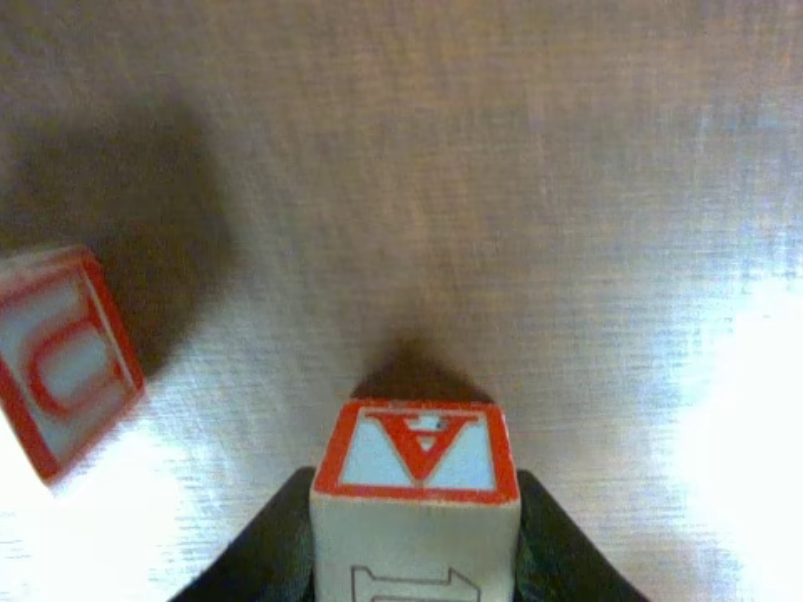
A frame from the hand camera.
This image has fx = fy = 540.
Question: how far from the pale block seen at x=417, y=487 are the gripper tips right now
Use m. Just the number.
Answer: 0.023

